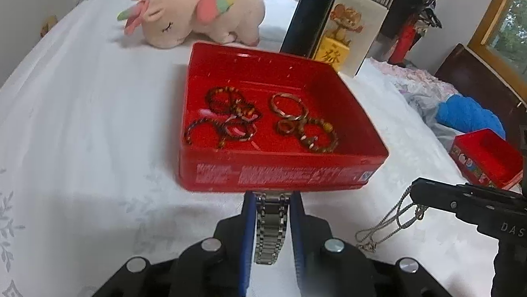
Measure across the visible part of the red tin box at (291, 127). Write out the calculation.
Actual span: about 27.5 cm
Endpoints: (182, 115), (381, 137)
Span in pixels = sqrt((381 - 182)^2 + (137 - 115)^2) = 200 px
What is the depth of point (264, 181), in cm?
26.0
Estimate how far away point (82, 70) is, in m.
0.33
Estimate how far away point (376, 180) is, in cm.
34.8
